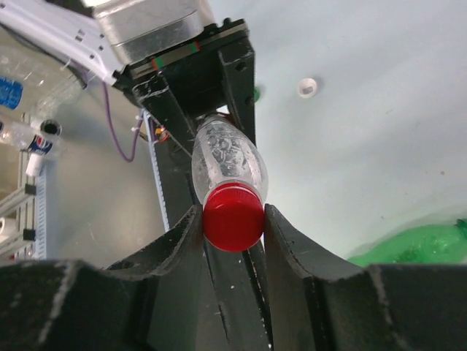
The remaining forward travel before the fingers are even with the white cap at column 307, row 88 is 316 mm.
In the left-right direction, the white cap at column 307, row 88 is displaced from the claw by 114 mm to the right.
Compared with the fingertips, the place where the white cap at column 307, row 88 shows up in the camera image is higher.
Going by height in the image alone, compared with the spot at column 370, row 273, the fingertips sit higher.
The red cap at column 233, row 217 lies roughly 9 mm from the fingertips.
